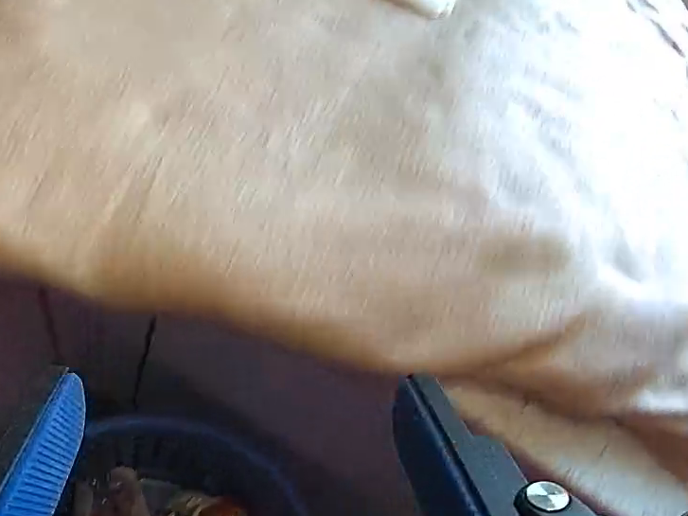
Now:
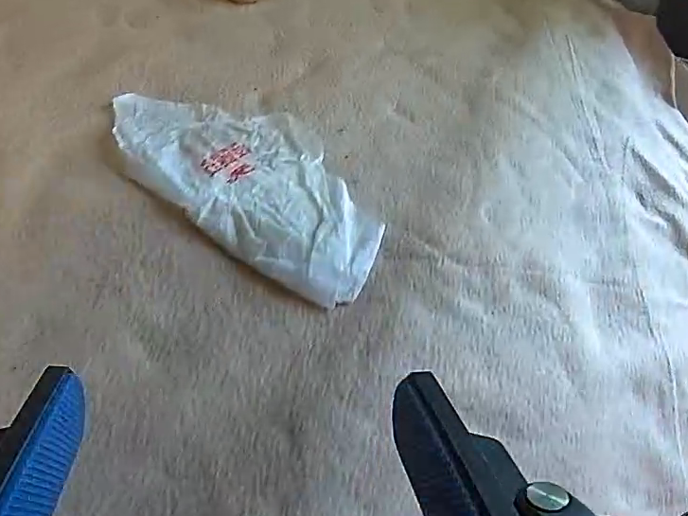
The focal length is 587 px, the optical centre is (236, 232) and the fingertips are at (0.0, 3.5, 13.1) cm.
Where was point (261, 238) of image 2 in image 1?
out of view
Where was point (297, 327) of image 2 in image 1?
[415, 24]
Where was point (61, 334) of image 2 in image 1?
[259, 13]
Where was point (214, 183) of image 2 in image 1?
out of view
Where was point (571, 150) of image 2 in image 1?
out of view
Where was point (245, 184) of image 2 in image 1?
out of view
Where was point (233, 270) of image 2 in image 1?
out of view
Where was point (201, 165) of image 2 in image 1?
out of view
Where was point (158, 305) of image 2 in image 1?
[322, 4]
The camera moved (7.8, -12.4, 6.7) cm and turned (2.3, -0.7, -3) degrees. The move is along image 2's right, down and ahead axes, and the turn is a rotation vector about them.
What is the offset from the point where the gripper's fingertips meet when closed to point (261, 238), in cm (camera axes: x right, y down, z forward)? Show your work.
Same point in image 1: out of view, so can't triangulate
Estimated depth ≈ 22.2 cm
Right of the camera = (x − centre x) × depth ÷ focal length = (261 − 236) × 22.2 ÷ 587 = 0.9 cm
Down from the camera = (y − centre y) × depth ÷ focal length = (238 − 232) × 22.2 ÷ 587 = 0.2 cm
From the fingertips = (right, down, depth) − fingertips = (0.9, 0.2, 22.2) − (0.0, 3.5, 13.1) = (0.9, -3.3, 9.1) cm
Would closing now pinch that exact spot? no
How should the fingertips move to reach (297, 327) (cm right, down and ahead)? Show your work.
Same point in image 1: (415, 24)
Lens distortion: too large to triangulate
Estimated depth ≈ 20.9 cm
Right of the camera = (x − centre x) × depth ÷ focal length = (297 − 236) × 20.9 ÷ 587 = 2.2 cm
Down from the camera = (y − centre y) × depth ÷ focal length = (327 − 232) × 20.9 ÷ 587 = 3.4 cm
From the fingertips = (right, down, depth) − fingertips = (2.2, 3.4, 20.9) − (0.0, 3.5, 13.1) = (2.2, -0.1, 7.8) cm
Would closing now pinch that exact spot? no
